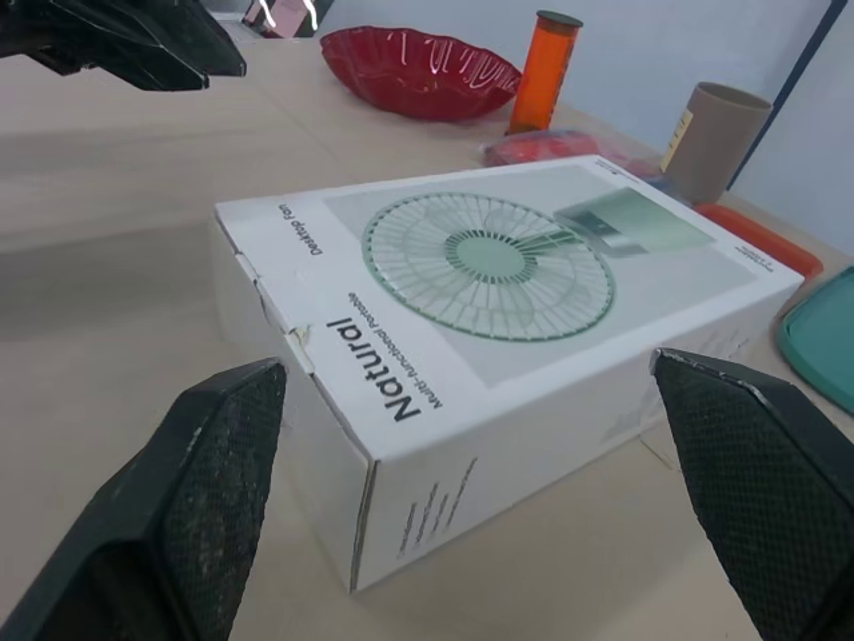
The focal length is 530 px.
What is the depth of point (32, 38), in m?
0.186
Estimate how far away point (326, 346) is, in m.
0.176
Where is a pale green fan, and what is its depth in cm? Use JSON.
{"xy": [485, 266], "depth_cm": 22.5}
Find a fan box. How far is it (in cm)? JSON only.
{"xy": [463, 323], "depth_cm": 19.1}
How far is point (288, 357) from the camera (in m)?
0.180
